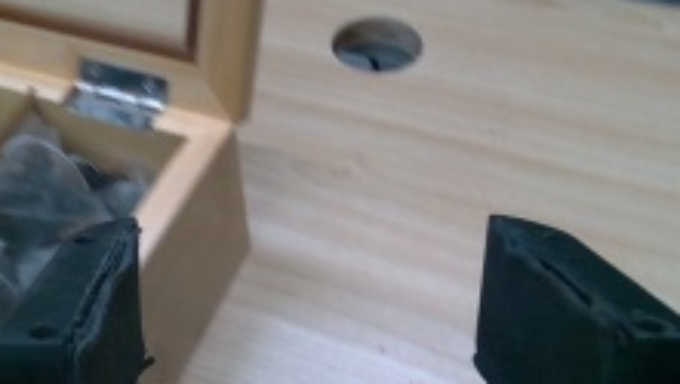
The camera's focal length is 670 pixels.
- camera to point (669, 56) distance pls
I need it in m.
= 0.377
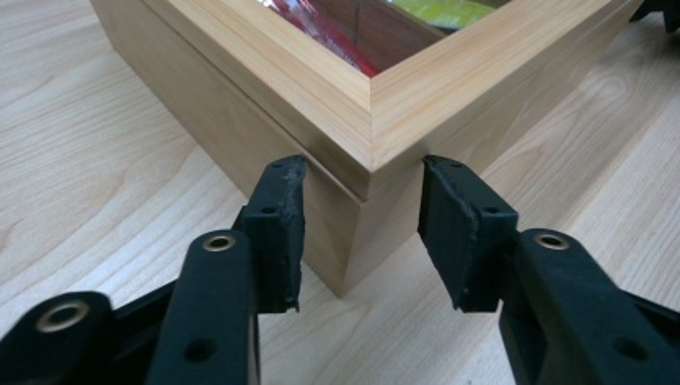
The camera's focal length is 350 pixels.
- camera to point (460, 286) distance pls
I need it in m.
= 0.077
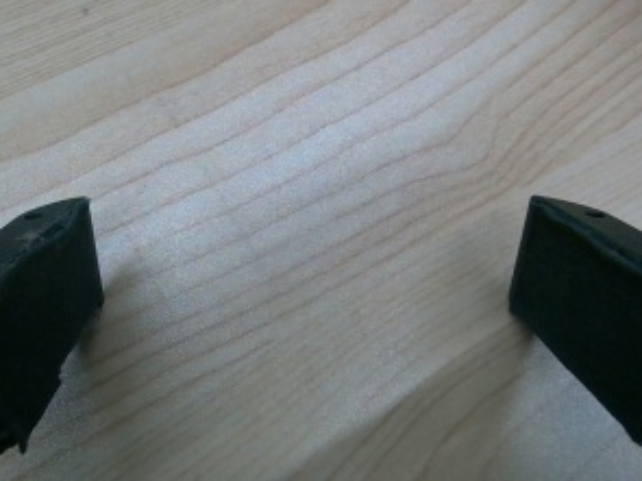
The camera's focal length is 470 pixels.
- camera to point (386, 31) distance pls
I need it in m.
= 0.128
